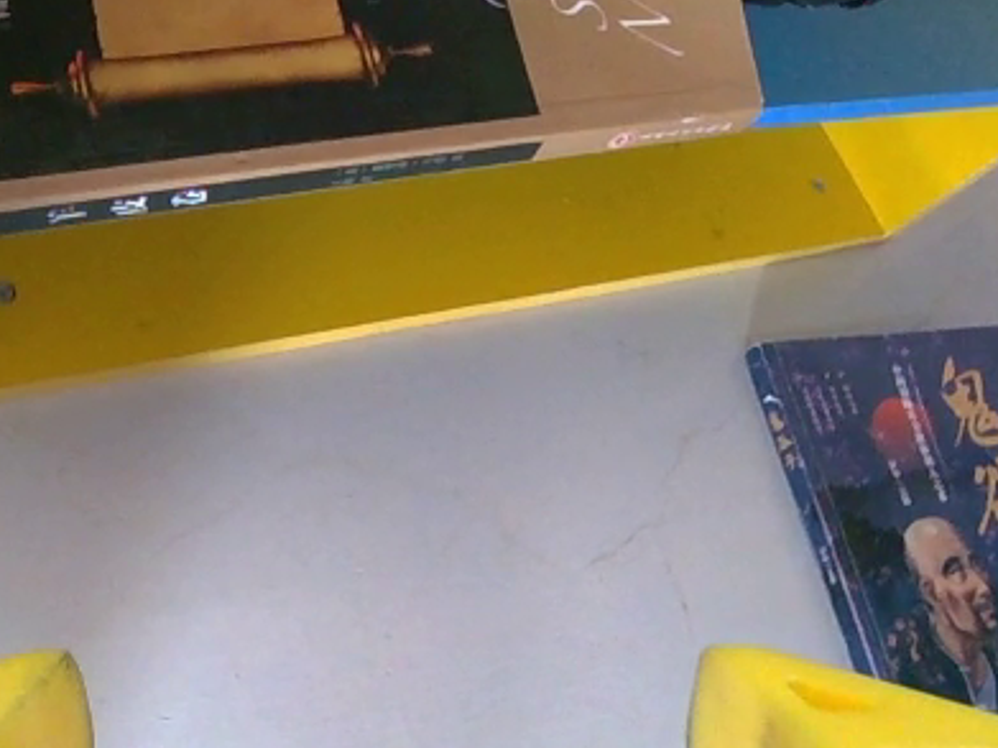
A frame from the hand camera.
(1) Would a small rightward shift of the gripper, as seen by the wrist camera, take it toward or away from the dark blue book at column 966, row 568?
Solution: toward
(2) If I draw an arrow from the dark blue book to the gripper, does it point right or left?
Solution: left
